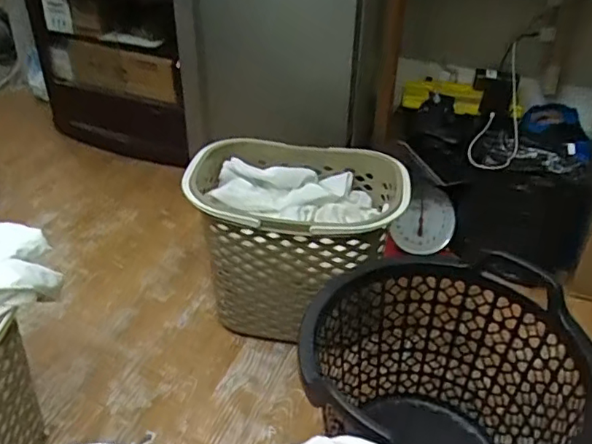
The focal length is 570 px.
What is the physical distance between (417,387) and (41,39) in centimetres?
177.3

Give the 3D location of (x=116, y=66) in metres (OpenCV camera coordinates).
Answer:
(-0.618, -0.534, 1.953)

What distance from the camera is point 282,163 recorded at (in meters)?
1.398

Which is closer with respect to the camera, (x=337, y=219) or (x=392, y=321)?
(x=392, y=321)

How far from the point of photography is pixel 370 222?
110.1 cm

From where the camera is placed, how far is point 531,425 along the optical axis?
3.346ft

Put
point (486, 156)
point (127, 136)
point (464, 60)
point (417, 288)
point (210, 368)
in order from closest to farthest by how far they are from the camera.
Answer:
point (417, 288), point (210, 368), point (486, 156), point (464, 60), point (127, 136)

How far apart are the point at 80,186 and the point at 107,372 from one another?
34.81 inches

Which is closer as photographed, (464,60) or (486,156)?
(486,156)

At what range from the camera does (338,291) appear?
3.446 ft

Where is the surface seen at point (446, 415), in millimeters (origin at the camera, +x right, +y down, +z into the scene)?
(319, 411, 1203)

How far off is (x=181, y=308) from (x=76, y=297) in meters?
0.266

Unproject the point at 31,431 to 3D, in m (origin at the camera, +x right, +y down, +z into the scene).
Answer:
(-0.489, 0.387, 1.048)

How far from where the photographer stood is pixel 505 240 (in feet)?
5.216

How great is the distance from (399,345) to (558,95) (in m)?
1.196

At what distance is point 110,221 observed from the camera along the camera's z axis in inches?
68.86

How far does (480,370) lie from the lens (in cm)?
112.9

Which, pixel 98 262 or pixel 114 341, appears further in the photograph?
pixel 98 262

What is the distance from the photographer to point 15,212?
1713mm

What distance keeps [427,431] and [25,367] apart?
80.6 centimetres

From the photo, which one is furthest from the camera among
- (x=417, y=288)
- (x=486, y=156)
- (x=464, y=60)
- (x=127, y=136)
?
(x=127, y=136)

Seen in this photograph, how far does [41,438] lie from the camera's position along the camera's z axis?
109.6 cm

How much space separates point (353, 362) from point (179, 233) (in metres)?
0.770
